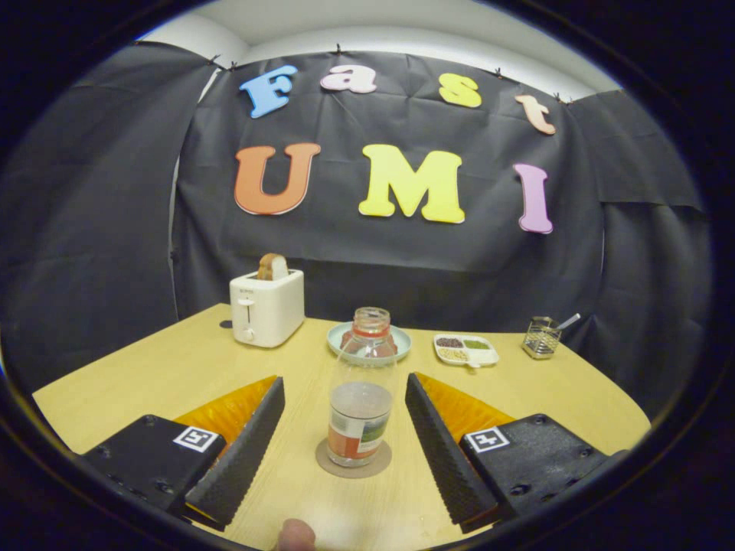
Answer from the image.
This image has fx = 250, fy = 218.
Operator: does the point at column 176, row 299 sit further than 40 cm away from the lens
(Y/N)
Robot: Y
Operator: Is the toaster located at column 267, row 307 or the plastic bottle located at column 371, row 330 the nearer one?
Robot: the plastic bottle
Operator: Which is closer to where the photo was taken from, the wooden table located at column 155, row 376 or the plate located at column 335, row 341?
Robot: the wooden table
